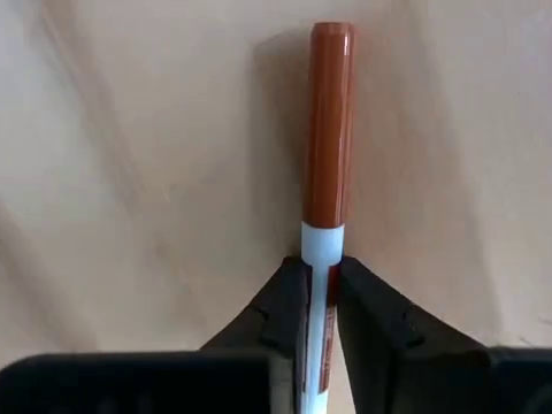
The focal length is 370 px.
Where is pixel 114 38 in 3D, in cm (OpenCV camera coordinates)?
(-3.8, -3.9, 8.8)

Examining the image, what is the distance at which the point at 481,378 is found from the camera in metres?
0.037

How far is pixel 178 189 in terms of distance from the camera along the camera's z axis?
101mm

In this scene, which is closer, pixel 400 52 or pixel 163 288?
pixel 400 52

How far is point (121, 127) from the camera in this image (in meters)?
0.095

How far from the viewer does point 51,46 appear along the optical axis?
0.292ft

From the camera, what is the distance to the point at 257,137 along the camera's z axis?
94mm

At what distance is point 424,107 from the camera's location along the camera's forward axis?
0.089 meters

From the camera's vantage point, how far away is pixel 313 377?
10.8 cm

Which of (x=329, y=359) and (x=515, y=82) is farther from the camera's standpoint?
(x=329, y=359)

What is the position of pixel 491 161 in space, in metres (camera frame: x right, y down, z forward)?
(0.055, -0.012, 0.093)

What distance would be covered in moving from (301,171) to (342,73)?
2.8 cm

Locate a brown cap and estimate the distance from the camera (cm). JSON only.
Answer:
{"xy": [327, 128], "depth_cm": 8.3}

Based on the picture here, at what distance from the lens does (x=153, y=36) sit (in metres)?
0.087

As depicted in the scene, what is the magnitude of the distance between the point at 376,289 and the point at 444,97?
1.93 inches

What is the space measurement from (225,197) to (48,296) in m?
0.066

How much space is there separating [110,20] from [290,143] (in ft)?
0.165

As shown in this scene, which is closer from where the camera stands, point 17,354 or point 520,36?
point 520,36
